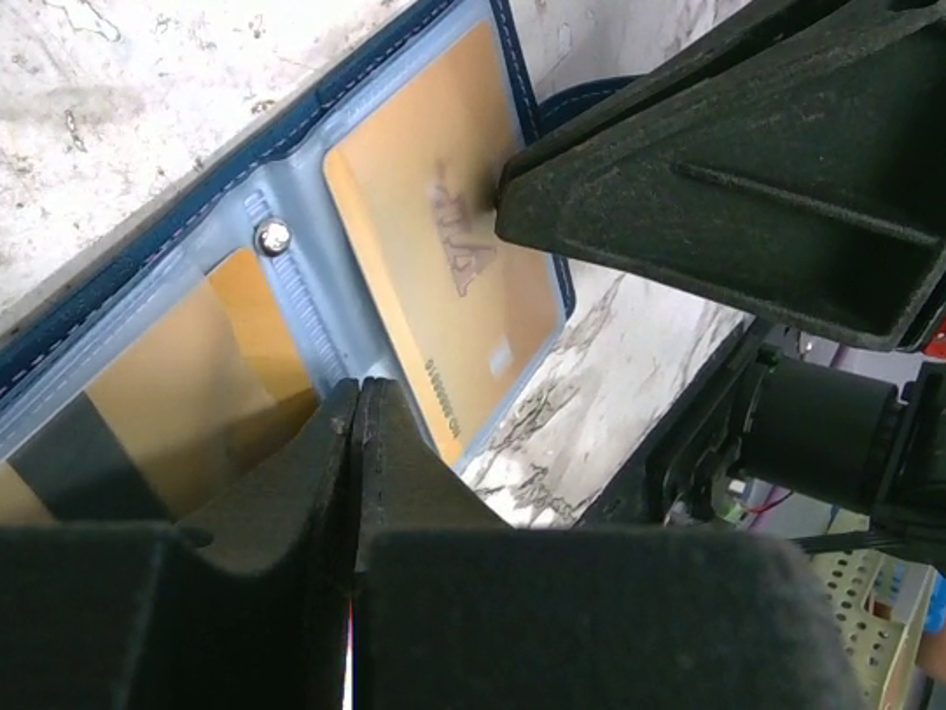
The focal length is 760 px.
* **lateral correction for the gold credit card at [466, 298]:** right
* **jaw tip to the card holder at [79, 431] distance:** 57 millimeters
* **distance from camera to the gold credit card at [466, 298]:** 171 millimeters
